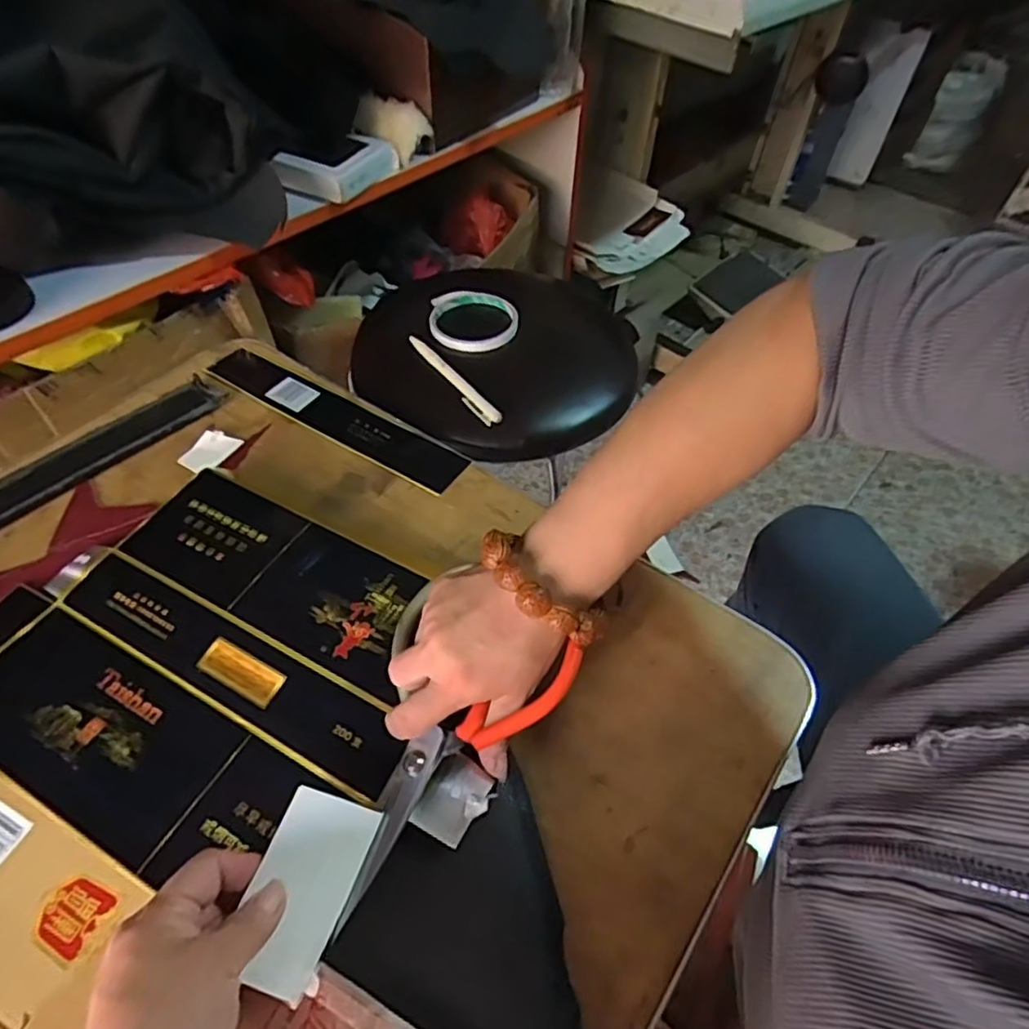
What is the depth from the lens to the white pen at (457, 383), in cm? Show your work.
Edge pixels: (408, 339), (498, 424)
True span parallel to the image plane ≈ 11.2 cm
Span in pixels = sqrt((498 - 408)^2 + (424 - 339)^2) = 124 px
Focal length ≈ 650 px
Depth = focal length * true span / span in pixels = 650 * 11.2 / 124 = 58.7 cm
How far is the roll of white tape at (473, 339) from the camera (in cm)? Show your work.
Edge pixels: (428, 322), (519, 322)
True span parallel to the image plane ≈ 8.9 cm
Span in pixels = 519 - 428 = 91 px
Depth = focal length * true span / span in pixels = 650 * 8.9 / 91 = 63.6 cm
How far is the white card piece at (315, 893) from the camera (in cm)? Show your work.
Edge pixels: (337, 798), (257, 991)
True span parallel to the image plane ≈ 10.2 cm
Span in pixels = sqrt((337 - 257)^2 + (991 - 798)^2) = 209 px
Depth = focal length * true span / span in pixels = 650 * 10.2 / 209 = 31.7 cm
